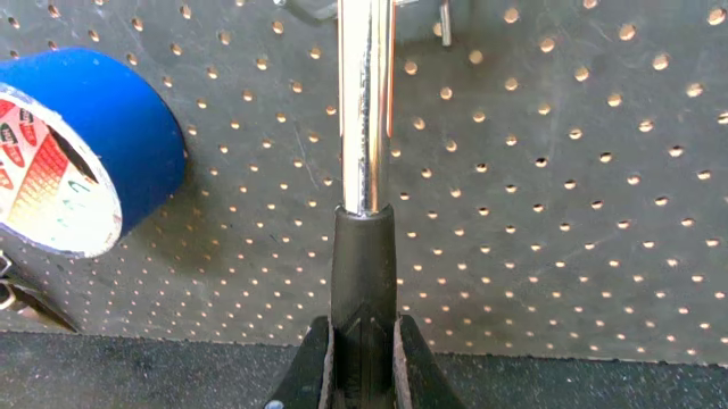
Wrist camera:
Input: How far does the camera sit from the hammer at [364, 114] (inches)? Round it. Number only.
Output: 3
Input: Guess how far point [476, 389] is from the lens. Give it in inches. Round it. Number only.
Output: 10
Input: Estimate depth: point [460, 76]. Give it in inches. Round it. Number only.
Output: 6
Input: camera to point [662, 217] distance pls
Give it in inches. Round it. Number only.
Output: 7
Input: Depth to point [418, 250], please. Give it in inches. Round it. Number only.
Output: 8
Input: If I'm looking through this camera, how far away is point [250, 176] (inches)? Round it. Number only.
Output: 8
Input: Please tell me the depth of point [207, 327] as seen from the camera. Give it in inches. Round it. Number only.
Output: 12
